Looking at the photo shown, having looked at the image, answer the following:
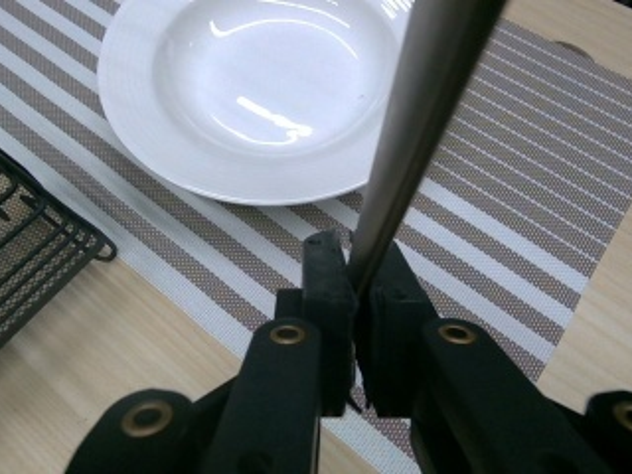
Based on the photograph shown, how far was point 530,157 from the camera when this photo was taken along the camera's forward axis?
27.1 centimetres

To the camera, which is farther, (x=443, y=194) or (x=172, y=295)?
(x=443, y=194)

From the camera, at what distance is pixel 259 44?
29.3 centimetres

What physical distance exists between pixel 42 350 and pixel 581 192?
1.048 feet

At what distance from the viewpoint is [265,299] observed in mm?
234

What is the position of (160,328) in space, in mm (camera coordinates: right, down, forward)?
(-83, 49, 227)

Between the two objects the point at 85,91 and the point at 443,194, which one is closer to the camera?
the point at 443,194

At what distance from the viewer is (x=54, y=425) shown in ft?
0.683

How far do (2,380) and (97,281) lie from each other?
0.216 feet

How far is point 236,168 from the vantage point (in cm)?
23.3

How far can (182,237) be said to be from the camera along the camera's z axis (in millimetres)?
247

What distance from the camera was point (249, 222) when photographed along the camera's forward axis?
0.251 m

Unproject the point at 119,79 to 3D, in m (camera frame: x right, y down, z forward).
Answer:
(-0.115, -0.092, 0.248)

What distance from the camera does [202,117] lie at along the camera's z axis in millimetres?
268

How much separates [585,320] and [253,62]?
9.99 inches

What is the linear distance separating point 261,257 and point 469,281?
0.381 feet

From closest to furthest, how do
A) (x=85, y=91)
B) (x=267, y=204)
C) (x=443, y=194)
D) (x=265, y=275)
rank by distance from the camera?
(x=267, y=204)
(x=265, y=275)
(x=443, y=194)
(x=85, y=91)
